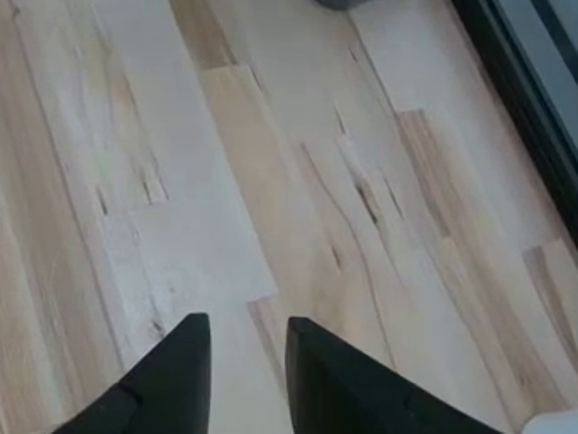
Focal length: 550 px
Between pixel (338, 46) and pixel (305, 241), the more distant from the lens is pixel (338, 46).
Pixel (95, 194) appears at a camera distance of 0.30 meters.
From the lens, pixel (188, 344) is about 0.09 meters away.
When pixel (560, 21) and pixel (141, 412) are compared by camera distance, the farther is pixel (560, 21).
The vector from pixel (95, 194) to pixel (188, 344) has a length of 0.23 meters.
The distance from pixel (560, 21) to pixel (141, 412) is 0.55 meters.
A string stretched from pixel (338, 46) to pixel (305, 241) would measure 0.15 meters.
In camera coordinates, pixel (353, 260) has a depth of 0.35 meters.
